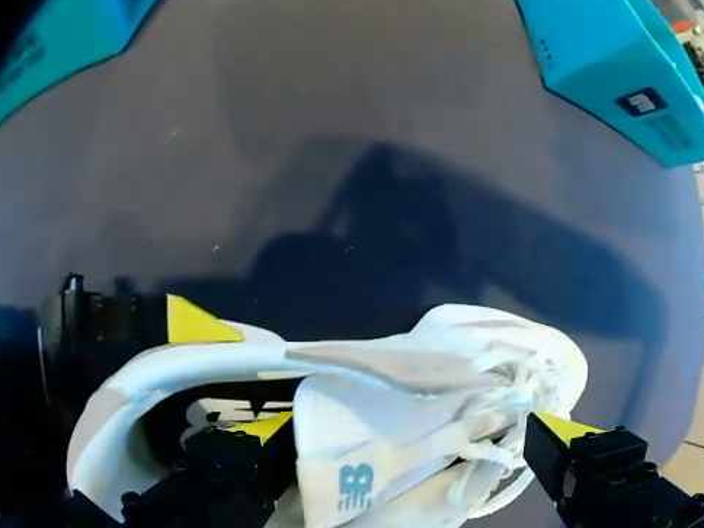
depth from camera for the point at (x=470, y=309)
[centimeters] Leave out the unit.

18.6

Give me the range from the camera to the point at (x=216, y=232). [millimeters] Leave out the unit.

172

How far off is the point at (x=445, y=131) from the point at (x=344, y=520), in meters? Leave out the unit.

0.237

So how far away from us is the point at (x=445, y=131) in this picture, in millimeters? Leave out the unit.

207

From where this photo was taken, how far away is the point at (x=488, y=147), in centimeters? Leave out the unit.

21.4

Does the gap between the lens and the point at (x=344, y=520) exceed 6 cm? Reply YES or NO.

YES

